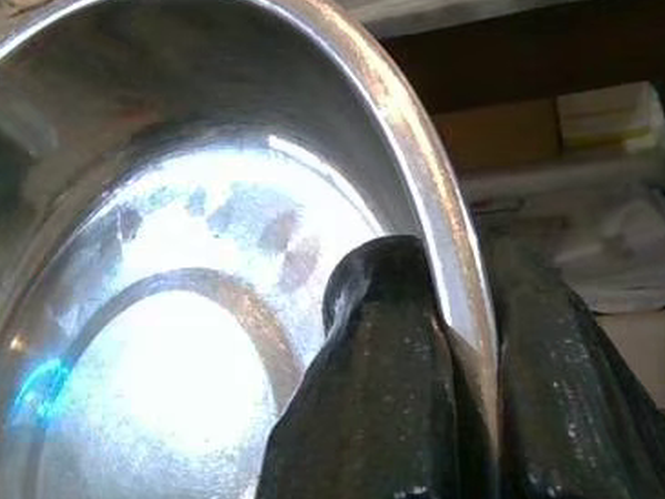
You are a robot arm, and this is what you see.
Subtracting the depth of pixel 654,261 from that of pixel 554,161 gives 0.170 m.
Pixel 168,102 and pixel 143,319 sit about 0.046 m from each other.
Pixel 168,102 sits 0.154 m from the camera.
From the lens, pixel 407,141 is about 0.086 m away.
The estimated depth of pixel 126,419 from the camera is 0.156 m.
